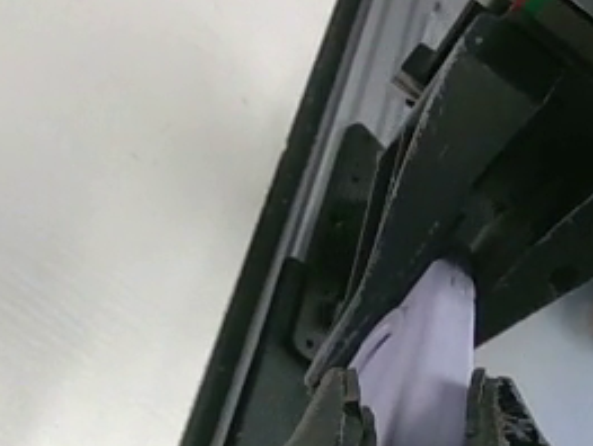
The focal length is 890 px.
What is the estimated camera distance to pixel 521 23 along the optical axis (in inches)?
7.20

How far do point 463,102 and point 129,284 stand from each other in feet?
1.020

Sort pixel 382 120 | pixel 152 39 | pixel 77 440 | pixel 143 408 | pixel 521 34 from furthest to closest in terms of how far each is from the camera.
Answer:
pixel 382 120 → pixel 152 39 → pixel 143 408 → pixel 77 440 → pixel 521 34

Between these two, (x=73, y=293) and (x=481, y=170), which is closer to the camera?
(x=481, y=170)

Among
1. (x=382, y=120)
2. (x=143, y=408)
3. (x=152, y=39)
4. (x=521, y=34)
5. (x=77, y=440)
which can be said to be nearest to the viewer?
(x=521, y=34)

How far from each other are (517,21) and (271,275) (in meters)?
0.389

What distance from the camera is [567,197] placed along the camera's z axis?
206mm

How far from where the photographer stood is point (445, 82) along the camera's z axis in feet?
0.634

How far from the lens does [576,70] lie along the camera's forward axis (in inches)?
7.24

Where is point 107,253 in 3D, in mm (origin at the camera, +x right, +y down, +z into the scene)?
(-94, 16, 468)

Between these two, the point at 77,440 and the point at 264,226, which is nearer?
the point at 77,440

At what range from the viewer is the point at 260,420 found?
517 mm

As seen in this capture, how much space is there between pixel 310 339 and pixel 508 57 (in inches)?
15.29

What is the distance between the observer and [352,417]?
0.385ft

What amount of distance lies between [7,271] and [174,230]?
10.6 cm

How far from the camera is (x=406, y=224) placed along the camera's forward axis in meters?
0.218

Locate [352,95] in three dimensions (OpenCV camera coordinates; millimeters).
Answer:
(43, -94, 664)

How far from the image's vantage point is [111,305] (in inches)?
18.16

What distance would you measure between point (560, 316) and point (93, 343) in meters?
0.537

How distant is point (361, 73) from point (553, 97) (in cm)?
49.3

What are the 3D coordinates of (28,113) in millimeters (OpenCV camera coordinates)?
(-128, -52, 458)

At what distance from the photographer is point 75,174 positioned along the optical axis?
1.534ft

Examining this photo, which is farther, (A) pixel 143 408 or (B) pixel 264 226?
(B) pixel 264 226
